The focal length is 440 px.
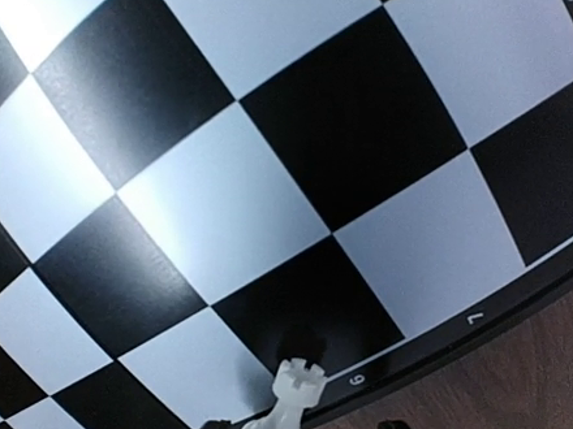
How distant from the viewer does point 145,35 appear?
0.245 ft

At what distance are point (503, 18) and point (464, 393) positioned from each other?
10.6 cm

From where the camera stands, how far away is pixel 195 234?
89mm

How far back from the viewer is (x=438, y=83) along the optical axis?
0.075 meters

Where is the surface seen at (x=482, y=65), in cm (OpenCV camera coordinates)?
(3.6, -2.8, 7.3)

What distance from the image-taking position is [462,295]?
91 mm

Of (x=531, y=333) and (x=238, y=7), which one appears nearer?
(x=238, y=7)

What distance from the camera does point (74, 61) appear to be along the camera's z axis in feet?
0.252

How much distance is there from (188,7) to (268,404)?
92 millimetres

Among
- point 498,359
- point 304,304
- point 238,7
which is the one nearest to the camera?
point 238,7

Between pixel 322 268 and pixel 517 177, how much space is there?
0.145 ft

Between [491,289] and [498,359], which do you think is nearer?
[491,289]

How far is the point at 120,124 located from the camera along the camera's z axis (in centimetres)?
8.1

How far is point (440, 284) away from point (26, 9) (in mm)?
104

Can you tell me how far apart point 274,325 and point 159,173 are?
41 mm

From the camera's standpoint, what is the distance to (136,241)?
9.0cm

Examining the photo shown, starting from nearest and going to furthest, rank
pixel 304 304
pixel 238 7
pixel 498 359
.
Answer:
pixel 238 7, pixel 304 304, pixel 498 359

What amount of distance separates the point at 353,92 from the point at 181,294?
0.181 feet

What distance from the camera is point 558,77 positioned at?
0.238 feet

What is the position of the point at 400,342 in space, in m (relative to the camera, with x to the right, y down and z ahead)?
(0.026, 0.029, 0.096)

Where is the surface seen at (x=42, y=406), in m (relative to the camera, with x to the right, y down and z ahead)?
(-0.075, 0.059, 0.112)

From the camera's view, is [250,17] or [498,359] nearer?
[250,17]

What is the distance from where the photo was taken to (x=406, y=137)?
79 millimetres
